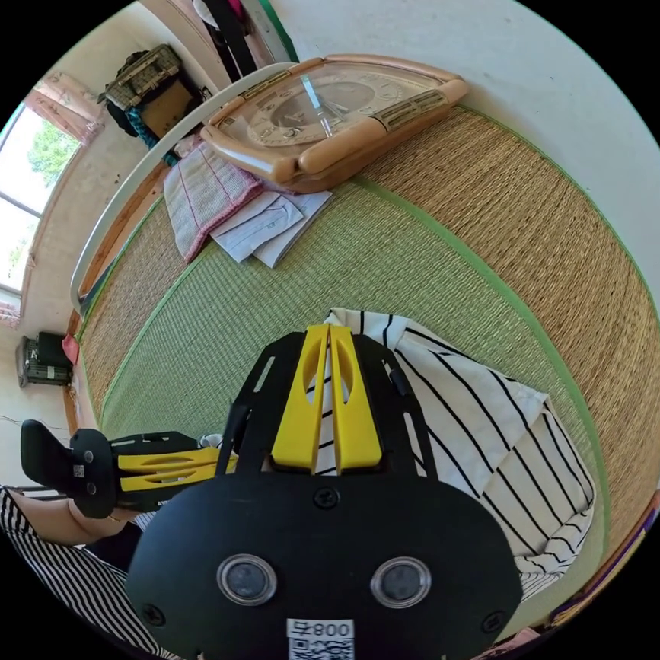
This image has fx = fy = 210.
From the viewpoint of this photo, the point at (368, 294) is 208 mm away.
Along the camera's viewing axis, the point at (163, 389) is 267 mm out.
Comparing the point at (495, 333) and the point at (317, 221), the smaller distance from the camera belongs to the point at (495, 333).
In the real scene, the point at (278, 326) and the point at (495, 333) are separated by 224 mm, point to point.
The image puts the point at (491, 352) at a depth of 168 mm.
Measured point to point, the point at (491, 352) and the point at (163, 389) are 430 mm apart.
